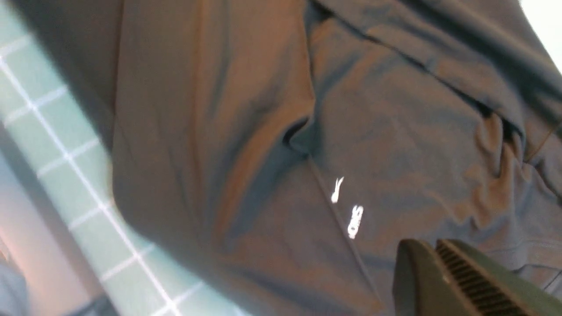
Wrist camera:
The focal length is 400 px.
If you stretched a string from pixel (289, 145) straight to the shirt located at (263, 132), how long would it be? Approx. 2.4 cm
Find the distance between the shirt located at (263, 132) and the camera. Approx. 33.0 cm
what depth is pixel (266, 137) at Approx. 32.8 cm
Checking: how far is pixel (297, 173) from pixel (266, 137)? Approx. 4.2 cm
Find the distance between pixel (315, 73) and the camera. Approx. 34.6 cm
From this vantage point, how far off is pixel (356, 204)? Approx. 35.2 cm
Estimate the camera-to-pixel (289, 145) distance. Approx. 33.3 cm
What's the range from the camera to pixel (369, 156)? Approx. 35.7 cm
